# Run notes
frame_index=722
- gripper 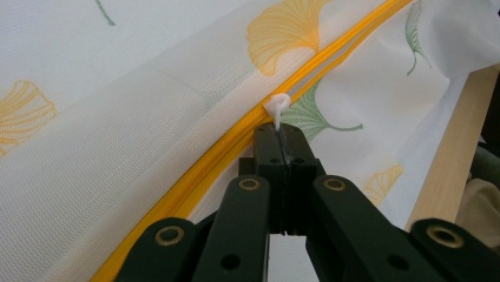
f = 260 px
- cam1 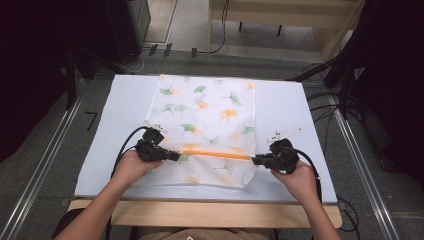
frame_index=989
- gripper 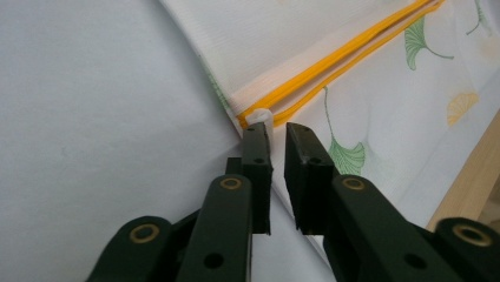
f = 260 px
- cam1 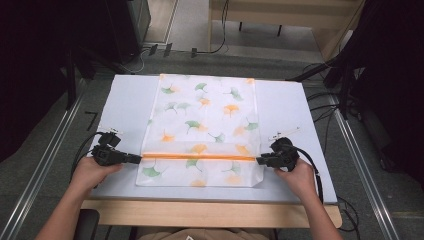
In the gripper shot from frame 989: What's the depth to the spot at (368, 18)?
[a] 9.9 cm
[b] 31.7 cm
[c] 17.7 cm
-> c
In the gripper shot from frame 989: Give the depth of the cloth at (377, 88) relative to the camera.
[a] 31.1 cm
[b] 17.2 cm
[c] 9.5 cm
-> b
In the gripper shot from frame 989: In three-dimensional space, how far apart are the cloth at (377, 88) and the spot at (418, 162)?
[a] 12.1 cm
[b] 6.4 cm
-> b
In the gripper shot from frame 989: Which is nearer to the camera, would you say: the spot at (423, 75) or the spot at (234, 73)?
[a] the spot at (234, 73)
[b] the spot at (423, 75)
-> a
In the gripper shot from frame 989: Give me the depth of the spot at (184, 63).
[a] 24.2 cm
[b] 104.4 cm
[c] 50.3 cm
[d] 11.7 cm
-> d
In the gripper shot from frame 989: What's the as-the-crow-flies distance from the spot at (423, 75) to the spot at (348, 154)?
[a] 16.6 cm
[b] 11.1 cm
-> b
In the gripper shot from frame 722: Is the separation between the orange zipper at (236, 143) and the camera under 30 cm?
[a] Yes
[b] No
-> a
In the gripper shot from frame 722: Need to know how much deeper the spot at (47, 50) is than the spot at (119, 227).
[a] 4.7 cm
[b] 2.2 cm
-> b
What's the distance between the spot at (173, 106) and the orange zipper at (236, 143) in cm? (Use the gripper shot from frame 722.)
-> 3.4 cm
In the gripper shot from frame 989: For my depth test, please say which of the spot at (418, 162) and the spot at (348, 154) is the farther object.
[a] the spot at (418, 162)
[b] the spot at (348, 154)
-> a
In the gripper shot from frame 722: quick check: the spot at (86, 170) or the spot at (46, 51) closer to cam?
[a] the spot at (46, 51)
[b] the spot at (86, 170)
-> b
